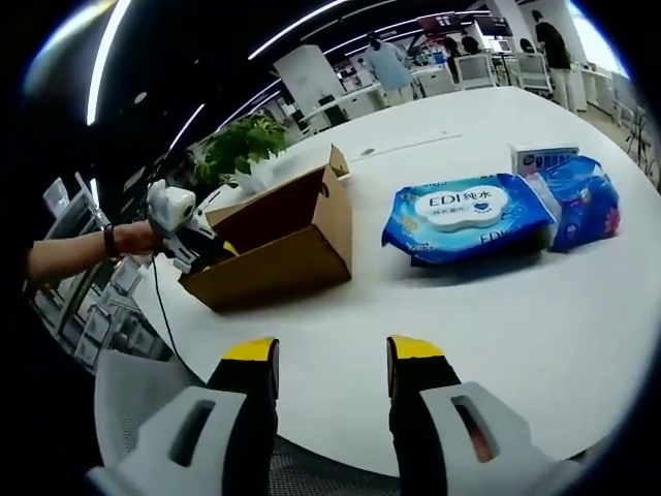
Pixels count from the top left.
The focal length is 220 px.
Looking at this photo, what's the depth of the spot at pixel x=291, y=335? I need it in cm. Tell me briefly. It's 23.7 cm away.
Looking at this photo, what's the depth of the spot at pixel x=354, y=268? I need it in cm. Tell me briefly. It's 26.9 cm away.
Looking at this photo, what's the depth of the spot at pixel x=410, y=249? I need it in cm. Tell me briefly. It's 19.4 cm away.
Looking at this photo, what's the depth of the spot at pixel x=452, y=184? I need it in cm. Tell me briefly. It's 23.1 cm away.
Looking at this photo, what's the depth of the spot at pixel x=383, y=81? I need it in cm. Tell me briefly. It's 203.9 cm away.
